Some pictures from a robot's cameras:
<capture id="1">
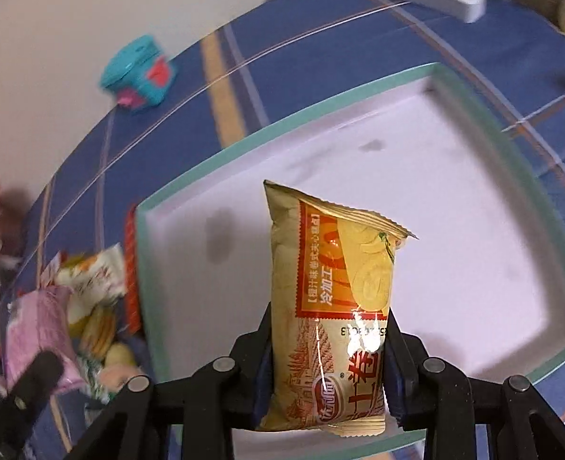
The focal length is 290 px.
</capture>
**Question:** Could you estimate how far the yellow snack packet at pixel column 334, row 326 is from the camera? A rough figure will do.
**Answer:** approx. 3 inches

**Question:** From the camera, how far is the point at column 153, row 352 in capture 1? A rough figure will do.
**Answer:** approx. 8 inches

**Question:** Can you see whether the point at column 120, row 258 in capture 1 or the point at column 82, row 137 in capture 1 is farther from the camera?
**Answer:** the point at column 82, row 137 in capture 1

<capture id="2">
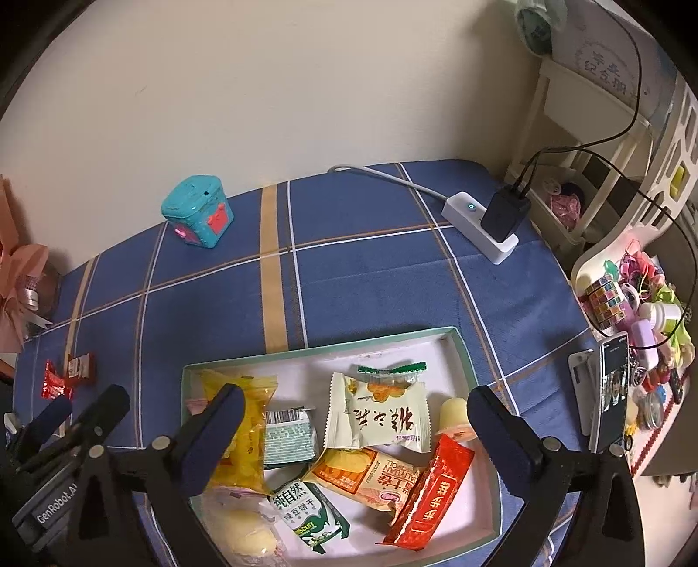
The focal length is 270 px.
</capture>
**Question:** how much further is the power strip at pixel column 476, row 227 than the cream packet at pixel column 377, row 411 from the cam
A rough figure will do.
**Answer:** approx. 5 inches

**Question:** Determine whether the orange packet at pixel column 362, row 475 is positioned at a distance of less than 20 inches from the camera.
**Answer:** yes

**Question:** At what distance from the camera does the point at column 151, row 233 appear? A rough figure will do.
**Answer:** approx. 15 inches

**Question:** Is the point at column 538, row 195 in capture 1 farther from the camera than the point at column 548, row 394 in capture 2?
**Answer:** no

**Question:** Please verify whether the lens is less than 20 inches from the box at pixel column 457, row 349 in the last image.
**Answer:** yes

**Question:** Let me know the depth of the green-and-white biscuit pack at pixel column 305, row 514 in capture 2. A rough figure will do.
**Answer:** approx. 7 inches

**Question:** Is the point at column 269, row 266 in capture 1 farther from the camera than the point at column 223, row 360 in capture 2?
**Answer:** no

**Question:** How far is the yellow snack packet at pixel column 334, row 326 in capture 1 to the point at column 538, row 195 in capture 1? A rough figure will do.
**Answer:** approx. 6 inches

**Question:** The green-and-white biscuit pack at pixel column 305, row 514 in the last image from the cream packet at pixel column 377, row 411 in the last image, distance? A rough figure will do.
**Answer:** approx. 5 inches

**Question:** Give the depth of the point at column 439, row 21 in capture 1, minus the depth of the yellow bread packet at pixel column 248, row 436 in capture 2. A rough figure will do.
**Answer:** 2 inches

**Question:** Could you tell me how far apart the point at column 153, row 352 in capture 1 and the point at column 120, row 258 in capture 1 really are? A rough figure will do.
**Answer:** approx. 5 inches

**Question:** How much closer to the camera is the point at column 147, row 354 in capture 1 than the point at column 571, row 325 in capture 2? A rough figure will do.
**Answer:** 2 inches

